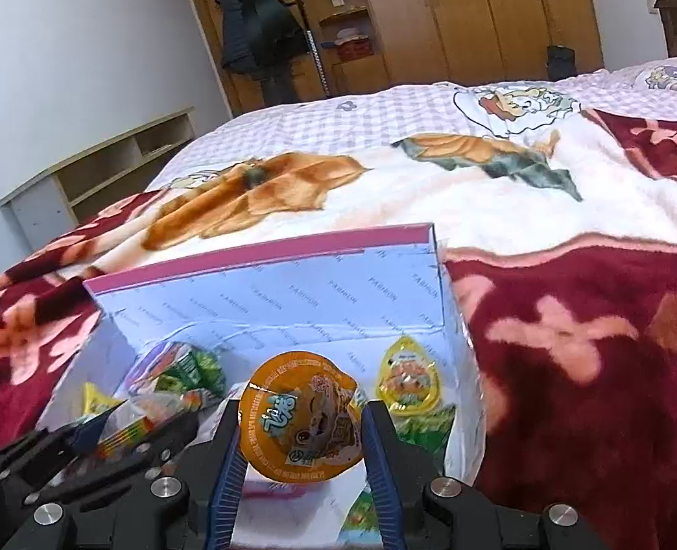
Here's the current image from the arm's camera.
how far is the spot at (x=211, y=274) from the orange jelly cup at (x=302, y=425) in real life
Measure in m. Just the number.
0.180
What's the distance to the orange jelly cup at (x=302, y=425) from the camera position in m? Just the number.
0.103
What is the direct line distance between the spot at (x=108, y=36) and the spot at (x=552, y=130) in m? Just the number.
2.441
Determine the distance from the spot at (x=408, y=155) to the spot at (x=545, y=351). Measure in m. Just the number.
0.481
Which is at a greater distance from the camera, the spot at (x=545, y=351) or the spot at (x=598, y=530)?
spot at (x=545, y=351)
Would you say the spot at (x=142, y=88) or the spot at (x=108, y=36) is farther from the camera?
spot at (x=142, y=88)
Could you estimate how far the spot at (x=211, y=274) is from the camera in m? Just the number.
0.260
